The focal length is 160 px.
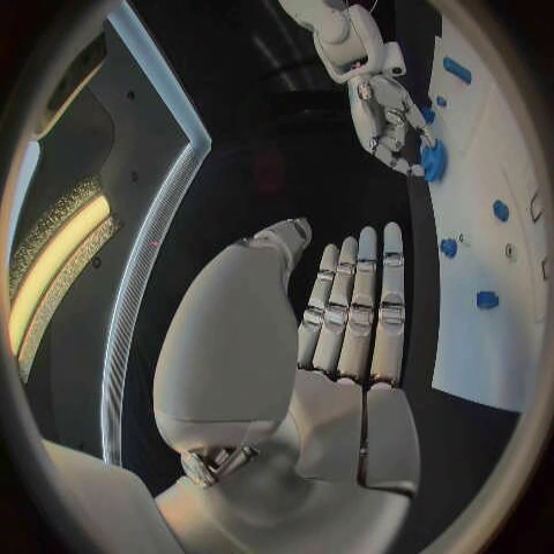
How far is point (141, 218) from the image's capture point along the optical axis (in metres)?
0.90

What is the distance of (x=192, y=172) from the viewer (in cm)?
116.3

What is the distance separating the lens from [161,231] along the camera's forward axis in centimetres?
100.1

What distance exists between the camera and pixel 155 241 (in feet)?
3.19
